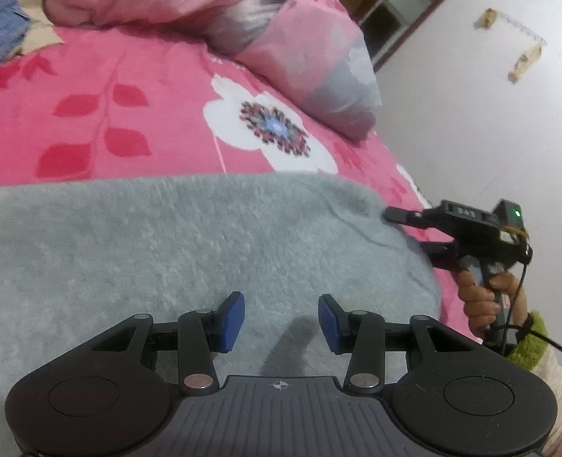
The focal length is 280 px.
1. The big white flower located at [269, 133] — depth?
approximately 38.1 cm
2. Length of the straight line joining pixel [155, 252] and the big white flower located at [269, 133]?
approximately 28.8 cm
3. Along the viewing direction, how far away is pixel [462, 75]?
approximately 127.9 cm
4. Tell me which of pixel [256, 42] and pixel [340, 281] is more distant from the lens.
pixel [256, 42]
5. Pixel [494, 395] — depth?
approximately 4.1 cm
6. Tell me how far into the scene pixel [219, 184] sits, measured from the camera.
approximately 18.5 cm
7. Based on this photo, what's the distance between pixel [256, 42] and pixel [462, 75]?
approximately 154.8 cm
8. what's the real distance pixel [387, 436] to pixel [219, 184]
approximately 17.3 cm
